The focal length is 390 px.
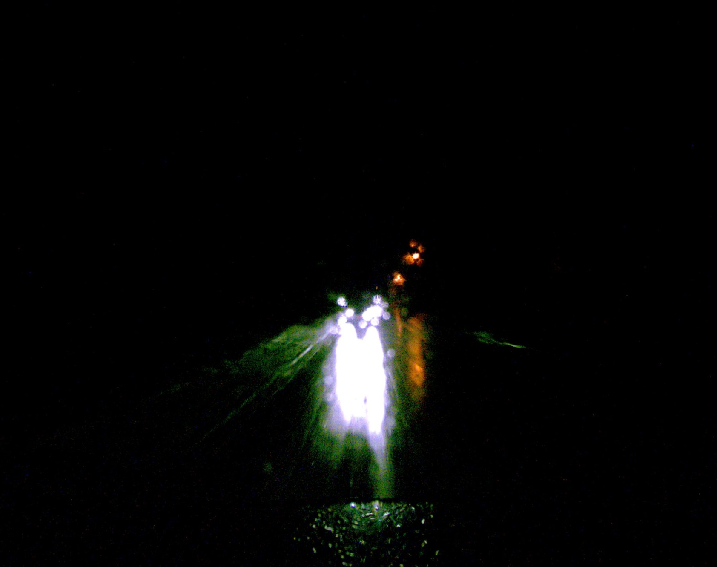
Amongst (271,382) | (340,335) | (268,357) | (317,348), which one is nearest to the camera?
(271,382)

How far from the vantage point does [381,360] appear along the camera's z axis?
35.4 ft

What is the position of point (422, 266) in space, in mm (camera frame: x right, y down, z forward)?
(8504, -2254, 51539)

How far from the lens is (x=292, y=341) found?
1521 cm

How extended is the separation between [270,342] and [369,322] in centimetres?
1418

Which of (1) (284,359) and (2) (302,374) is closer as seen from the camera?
(2) (302,374)

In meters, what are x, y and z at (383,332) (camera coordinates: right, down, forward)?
(1.26, 2.47, 19.23)

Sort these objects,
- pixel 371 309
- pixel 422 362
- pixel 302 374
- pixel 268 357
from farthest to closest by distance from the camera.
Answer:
pixel 371 309
pixel 268 357
pixel 422 362
pixel 302 374

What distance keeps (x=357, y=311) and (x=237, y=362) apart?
1616cm

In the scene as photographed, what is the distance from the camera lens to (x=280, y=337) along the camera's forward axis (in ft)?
51.4

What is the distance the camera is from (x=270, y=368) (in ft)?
30.4

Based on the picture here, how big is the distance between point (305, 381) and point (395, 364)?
113 inches

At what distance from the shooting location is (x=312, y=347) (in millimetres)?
13289

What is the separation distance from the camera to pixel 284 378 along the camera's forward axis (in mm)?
8524

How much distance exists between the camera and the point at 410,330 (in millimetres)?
20605

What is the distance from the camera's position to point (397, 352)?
1207cm

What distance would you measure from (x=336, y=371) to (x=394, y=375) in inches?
58.1

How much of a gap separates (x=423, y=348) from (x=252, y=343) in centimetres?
621

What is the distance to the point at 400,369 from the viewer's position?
30.2 ft

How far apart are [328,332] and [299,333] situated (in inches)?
55.2

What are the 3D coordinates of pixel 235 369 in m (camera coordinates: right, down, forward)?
(-2.90, 2.04, 9.14)

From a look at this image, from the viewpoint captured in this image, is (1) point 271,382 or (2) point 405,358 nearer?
(1) point 271,382
